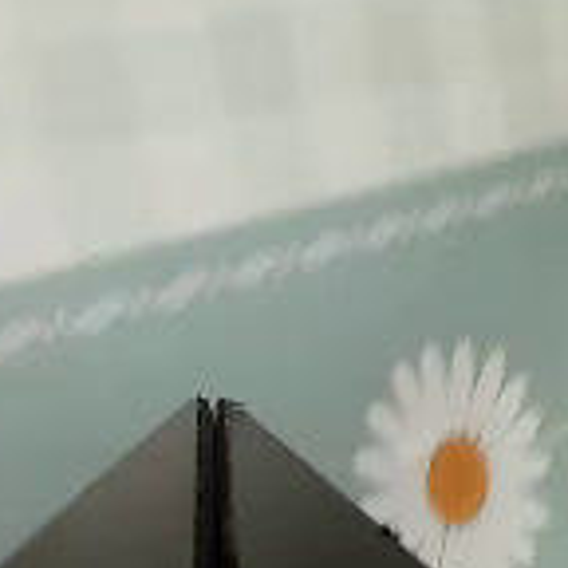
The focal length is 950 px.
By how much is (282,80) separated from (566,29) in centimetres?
18.3

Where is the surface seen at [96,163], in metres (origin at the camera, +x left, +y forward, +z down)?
(0.069, 0.344, -0.044)

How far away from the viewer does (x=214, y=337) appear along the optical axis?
368 millimetres

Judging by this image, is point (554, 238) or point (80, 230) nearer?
point (80, 230)

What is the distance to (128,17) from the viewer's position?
354mm

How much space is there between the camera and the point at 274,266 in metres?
0.385

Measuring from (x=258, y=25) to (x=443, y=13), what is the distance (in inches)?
4.11

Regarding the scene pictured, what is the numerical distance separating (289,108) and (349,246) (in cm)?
6.3

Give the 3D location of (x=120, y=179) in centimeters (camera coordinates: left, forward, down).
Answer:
(6.1, 34.9, -3.9)

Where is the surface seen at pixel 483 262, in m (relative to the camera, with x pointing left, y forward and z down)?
(-0.093, 0.450, -0.010)

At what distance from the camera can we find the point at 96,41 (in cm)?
34.7

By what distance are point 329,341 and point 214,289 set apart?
5.8 centimetres

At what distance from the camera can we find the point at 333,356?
0.398 m

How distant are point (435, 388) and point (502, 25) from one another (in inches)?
7.10

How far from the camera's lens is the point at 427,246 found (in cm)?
43.1

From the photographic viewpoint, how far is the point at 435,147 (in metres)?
0.438

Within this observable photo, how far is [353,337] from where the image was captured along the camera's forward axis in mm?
405

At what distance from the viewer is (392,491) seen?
41.0 centimetres

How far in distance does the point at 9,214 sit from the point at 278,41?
138 mm
